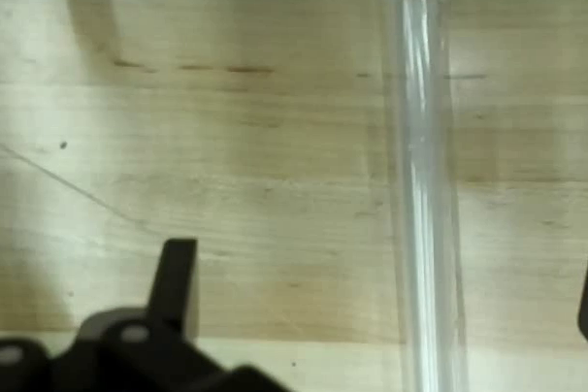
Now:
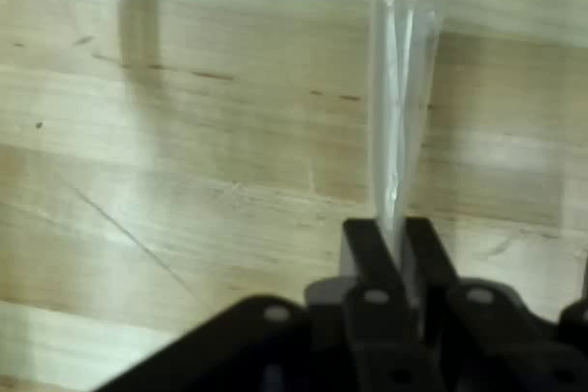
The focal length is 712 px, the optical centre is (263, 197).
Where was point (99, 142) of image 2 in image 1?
[132, 155]
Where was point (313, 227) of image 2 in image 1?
[373, 213]
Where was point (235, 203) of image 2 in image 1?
[286, 200]
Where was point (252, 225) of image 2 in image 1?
[307, 220]
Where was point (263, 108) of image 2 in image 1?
[307, 98]
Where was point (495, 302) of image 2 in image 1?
on the gripper
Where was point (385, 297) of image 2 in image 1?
on the gripper
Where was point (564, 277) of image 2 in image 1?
out of view
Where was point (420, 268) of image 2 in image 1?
on the gripper
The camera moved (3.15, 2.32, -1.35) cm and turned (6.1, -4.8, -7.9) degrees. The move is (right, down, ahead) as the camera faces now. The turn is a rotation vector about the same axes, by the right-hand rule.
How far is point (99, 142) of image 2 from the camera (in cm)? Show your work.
Match in image 1: (132, 155)
Lens distortion: small
Without the rotation = (132, 155) rotated by (-6.1, 4.8, 7.9) degrees = (195, 217)
Shift in x = 195 - 99 = 96 px
Pixels from centre = 195 - 263 = -68 px
Depth = (focal length * move right - pixels from centre * move ahead) / shift = (712 * 3.15 - (-68) * (-1.35)) / 96 = (2242.8 - 91.8) / 96 = 2151 / 96 = 22.4 cm
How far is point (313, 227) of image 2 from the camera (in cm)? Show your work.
Match in image 1: (373, 213)
Lens distortion: small
Without the rotation = (373, 213) rotated by (-6.1, 4.8, 7.9) degrees = (428, 310)
Shift in x = 428 - 313 = 115 px
Pixels from centre = 428 - 263 = 165 px
Depth = (focal length * move right - pixels from centre * move ahead) / shift = (712 * 3.15 - 165 * (-1.35)) / 115 = (2242.8 - (-222.75)) / 115 = 2465.55 / 115 = 21.4 cm
